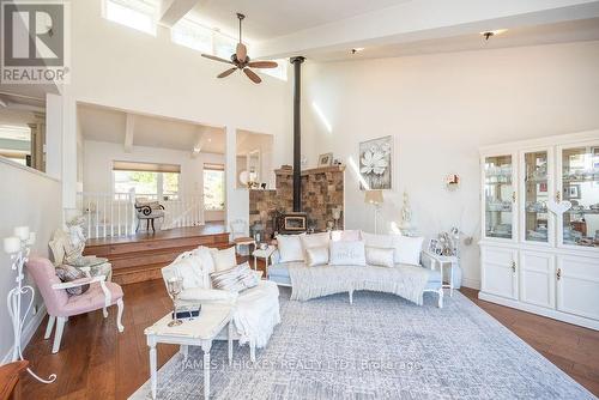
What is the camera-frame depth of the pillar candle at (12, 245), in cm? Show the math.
Edge pixels: (11, 236), (11, 254)
Physical size across the line of sight ≈ 12.7 cm
Apparent size = 254 − 236 = 18 px
Focal length ≈ 270 px
Distance from the camera = focal length × physical size / apparent size = 270 × 12.7 / 18 = 190.5 cm
